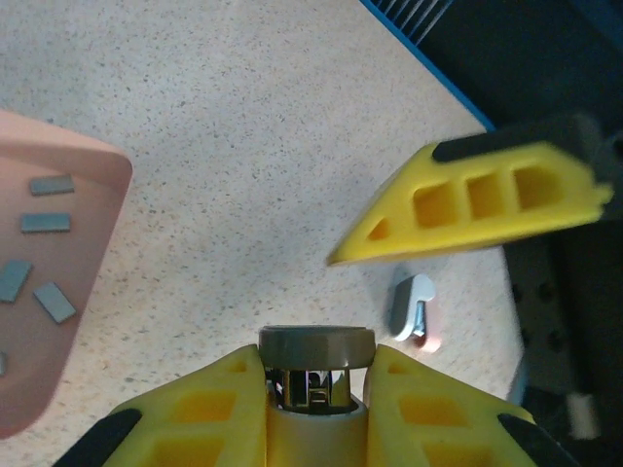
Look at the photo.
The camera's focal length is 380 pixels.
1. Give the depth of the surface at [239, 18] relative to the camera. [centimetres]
44.7 centimetres
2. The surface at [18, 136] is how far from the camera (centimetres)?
25.0 centimetres
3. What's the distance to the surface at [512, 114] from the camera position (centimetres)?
59.7 centimetres
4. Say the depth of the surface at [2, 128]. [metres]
0.245 metres
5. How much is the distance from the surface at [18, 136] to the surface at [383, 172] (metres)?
0.333 metres
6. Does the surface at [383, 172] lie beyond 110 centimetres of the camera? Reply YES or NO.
NO
